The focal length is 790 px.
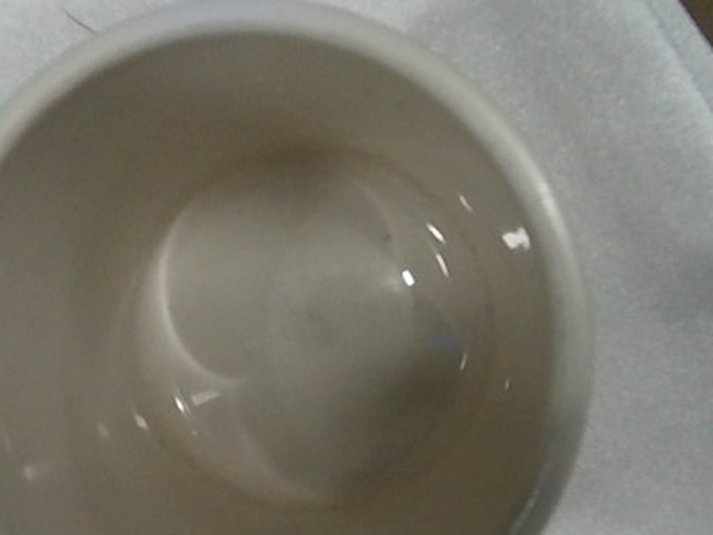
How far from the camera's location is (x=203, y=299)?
0.168 meters

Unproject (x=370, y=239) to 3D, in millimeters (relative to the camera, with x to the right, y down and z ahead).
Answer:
(3, -6, 165)

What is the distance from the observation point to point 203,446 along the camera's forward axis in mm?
165

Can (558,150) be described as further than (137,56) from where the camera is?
Yes

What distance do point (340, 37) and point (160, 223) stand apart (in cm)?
6.9

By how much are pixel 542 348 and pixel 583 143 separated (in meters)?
0.081

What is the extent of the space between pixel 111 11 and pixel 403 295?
0.102 metres

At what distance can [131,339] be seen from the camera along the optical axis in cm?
16.1

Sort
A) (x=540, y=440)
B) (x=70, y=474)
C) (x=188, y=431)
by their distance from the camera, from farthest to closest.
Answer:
(x=188, y=431) → (x=70, y=474) → (x=540, y=440)

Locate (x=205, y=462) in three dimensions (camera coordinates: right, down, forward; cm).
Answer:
(-3.2, 4.2, 16.5)

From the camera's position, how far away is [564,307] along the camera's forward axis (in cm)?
10.7

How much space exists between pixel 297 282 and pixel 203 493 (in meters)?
0.048

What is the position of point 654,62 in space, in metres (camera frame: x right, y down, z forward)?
(0.065, -0.044, 0.180)

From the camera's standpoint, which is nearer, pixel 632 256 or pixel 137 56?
pixel 137 56

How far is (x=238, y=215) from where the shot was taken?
167mm

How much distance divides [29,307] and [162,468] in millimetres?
46

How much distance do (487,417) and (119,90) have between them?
8.4cm

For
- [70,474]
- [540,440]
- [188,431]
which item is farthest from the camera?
[188,431]

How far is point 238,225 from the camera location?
0.547 ft

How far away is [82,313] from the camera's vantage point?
0.144 m

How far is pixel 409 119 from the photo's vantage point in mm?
123

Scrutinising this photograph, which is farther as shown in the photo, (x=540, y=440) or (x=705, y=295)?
(x=705, y=295)

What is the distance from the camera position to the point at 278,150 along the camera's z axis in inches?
6.19
